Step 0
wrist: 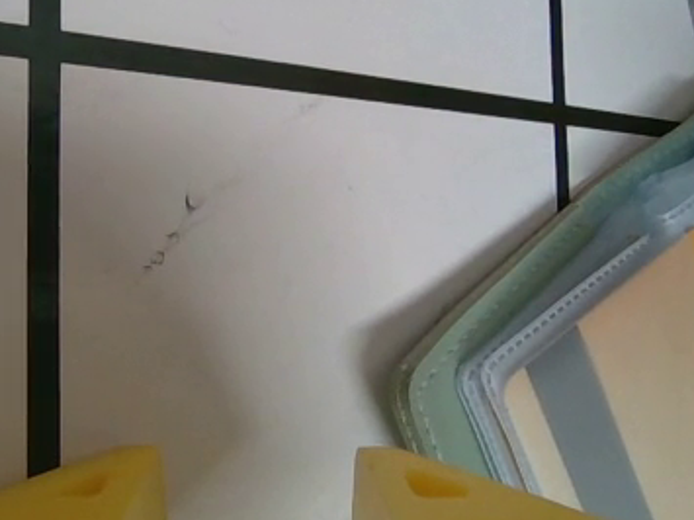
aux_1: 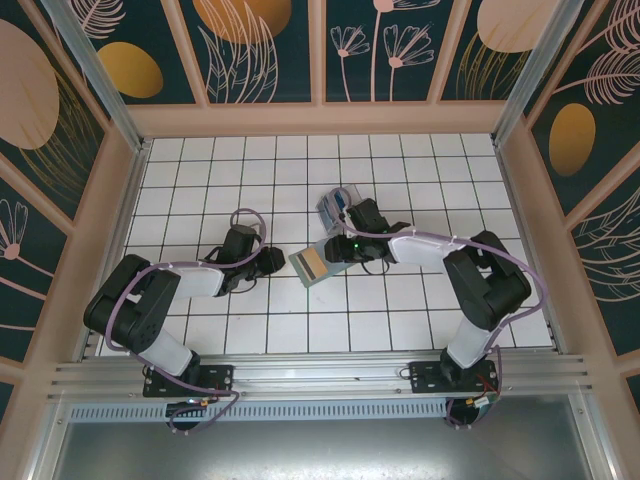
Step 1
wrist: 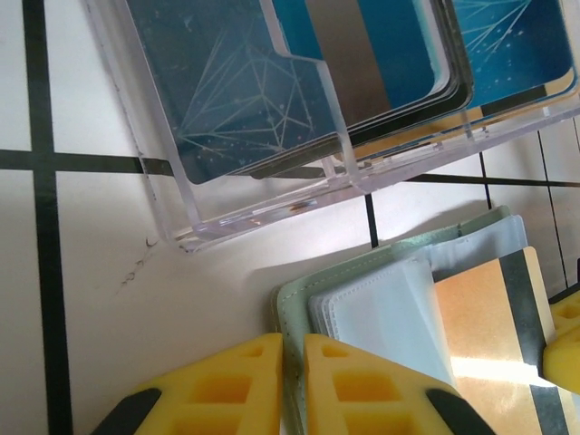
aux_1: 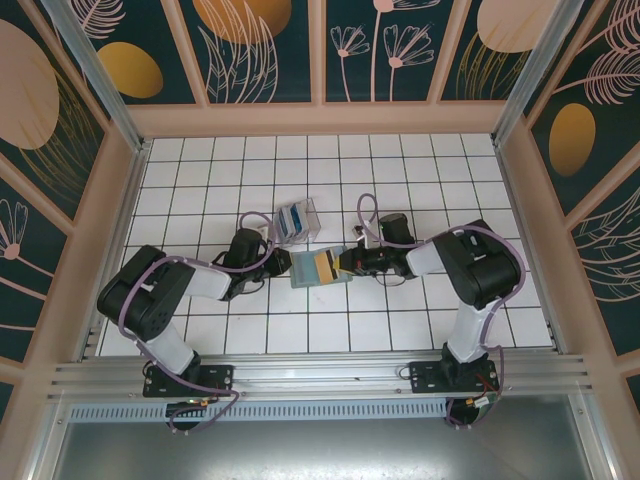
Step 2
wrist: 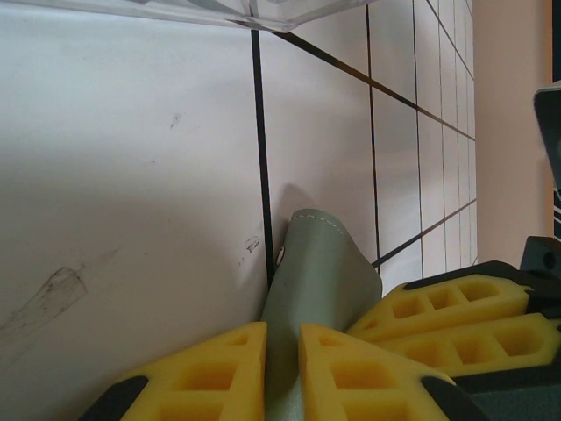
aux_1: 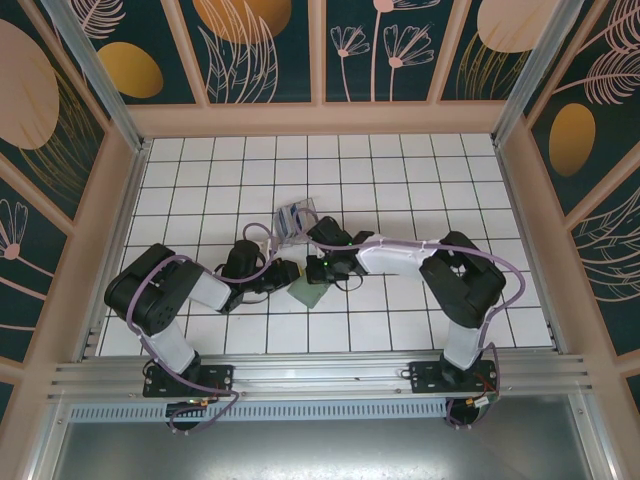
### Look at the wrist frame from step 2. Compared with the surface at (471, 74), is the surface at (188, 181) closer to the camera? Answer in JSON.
{"result": true}

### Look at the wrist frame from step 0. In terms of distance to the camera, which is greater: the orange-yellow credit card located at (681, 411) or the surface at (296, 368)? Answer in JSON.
{"result": "orange-yellow credit card located at (681, 411)"}

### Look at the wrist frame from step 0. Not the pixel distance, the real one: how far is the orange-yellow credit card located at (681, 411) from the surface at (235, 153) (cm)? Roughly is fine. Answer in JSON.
{"result_cm": 11}

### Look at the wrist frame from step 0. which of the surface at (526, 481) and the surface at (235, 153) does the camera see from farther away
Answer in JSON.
{"result": "surface at (526, 481)"}

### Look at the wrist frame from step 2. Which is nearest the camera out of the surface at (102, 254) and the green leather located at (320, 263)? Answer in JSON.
{"result": "surface at (102, 254)"}

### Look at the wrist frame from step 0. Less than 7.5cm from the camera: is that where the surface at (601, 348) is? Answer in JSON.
{"result": false}

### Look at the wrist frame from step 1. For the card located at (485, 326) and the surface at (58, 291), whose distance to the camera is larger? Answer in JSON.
{"result": "card located at (485, 326)"}

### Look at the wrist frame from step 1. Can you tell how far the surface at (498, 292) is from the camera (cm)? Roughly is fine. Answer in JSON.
{"result_cm": 14}

